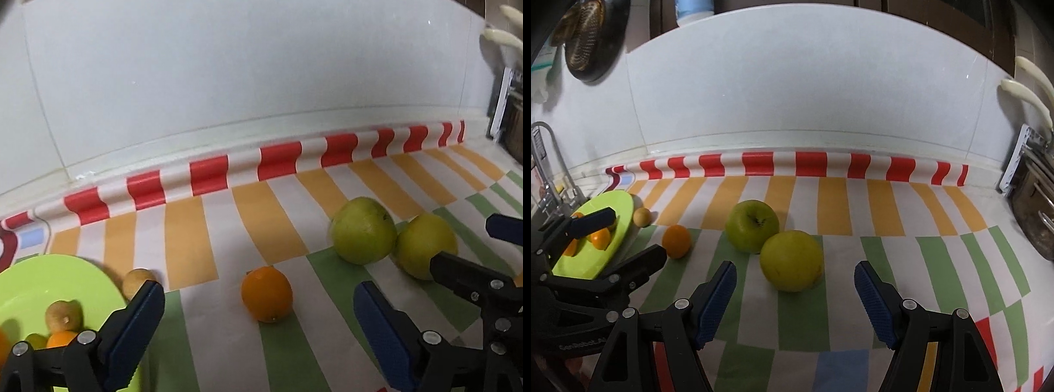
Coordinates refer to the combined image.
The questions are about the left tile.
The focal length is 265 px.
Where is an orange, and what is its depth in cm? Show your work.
Position in the image: (266, 294)
Edges: (243, 302), (290, 286)
Size in the image = √((290 − 243)² + (302 − 286)²) = 50 px
True size ≈ 3.1 cm
Depth = focal length × true size / size in the image = 265 × 3.1 / 50 = 16.4 cm
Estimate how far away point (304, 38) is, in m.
0.225
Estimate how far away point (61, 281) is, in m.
0.170
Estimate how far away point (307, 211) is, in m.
0.245
